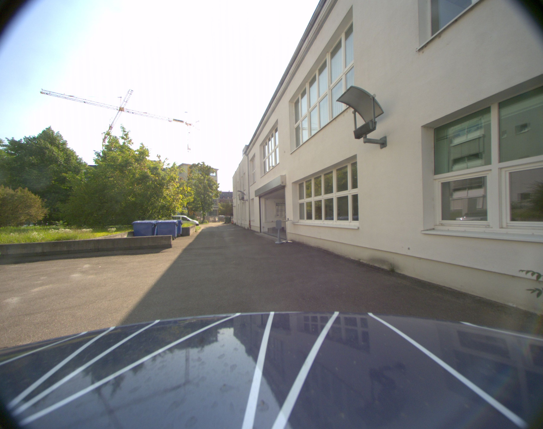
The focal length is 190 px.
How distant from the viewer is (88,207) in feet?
45.7

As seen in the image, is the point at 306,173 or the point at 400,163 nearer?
the point at 400,163

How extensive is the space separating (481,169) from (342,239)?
4.20 m

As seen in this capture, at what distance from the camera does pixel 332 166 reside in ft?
21.5

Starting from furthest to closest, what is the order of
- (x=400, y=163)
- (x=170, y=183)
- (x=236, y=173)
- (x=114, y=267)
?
(x=236, y=173)
(x=170, y=183)
(x=114, y=267)
(x=400, y=163)

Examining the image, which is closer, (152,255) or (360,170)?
(360,170)

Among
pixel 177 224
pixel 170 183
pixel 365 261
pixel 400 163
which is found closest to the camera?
pixel 400 163

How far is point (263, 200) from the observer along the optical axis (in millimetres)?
16955

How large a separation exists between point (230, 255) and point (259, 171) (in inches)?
397

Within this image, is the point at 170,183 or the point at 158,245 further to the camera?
the point at 170,183

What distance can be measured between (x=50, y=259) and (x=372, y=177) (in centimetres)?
1164

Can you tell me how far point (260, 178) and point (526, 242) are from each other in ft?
48.4

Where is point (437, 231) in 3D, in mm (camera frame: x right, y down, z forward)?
(3326, 304, 3835)

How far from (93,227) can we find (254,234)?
12.2 metres

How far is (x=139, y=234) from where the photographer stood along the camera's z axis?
12.2 metres

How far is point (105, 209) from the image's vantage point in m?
14.4

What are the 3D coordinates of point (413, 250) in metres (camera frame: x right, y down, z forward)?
(2.92, 0.69, 3.95)

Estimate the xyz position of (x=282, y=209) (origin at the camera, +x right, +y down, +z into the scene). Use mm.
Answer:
(888, -623, 17471)

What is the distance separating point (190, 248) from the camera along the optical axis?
9722 mm

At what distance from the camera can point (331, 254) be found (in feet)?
22.5

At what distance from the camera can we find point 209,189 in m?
44.0

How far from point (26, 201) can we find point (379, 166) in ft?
72.7

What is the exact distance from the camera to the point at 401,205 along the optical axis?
13.7 feet
